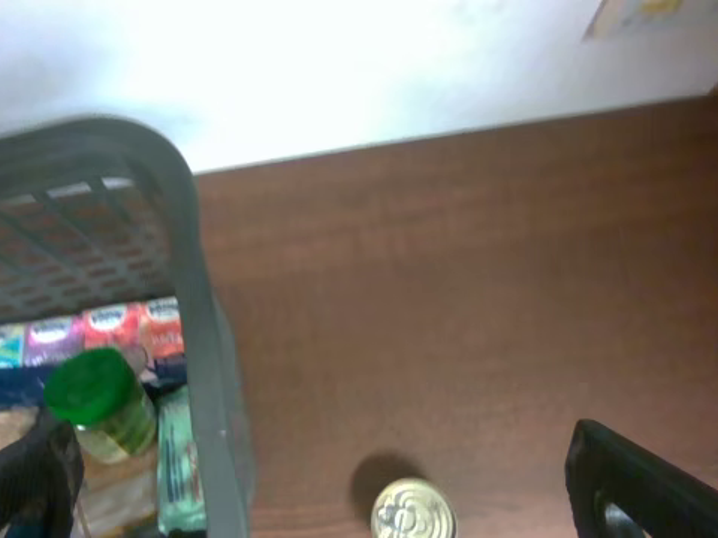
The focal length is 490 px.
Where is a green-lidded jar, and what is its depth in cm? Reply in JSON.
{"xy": [96, 396], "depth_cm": 38.0}
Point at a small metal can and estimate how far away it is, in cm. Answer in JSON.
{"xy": [412, 514], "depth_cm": 43.3}
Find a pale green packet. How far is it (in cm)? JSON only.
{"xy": [183, 516], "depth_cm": 39.1}
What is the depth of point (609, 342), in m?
0.51
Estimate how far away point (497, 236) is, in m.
0.56
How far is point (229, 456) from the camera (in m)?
0.22
